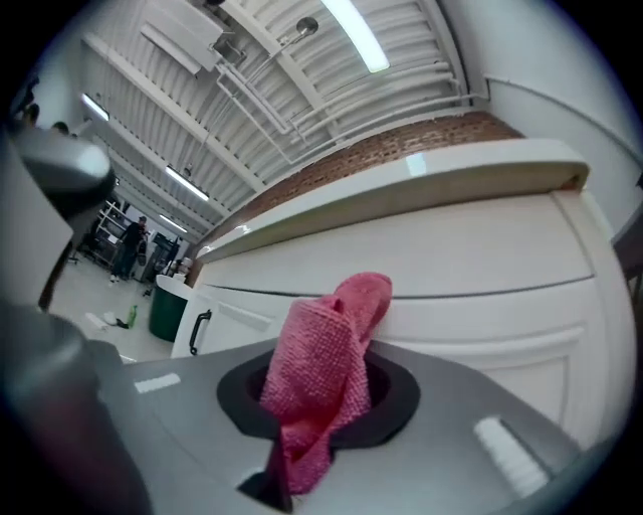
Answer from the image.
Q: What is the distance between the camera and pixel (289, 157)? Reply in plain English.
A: The camera is separated from pixel (289, 157) by 206.6 cm.
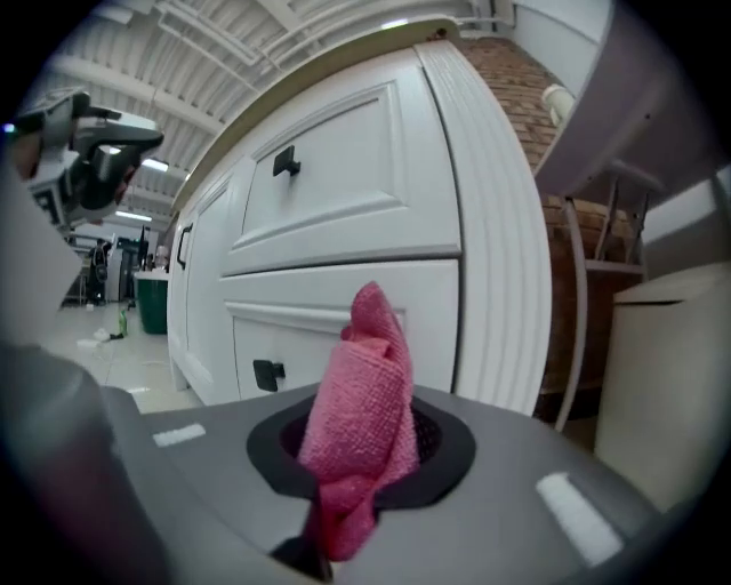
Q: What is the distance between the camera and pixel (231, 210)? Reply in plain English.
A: The camera is separated from pixel (231, 210) by 21.1 cm.
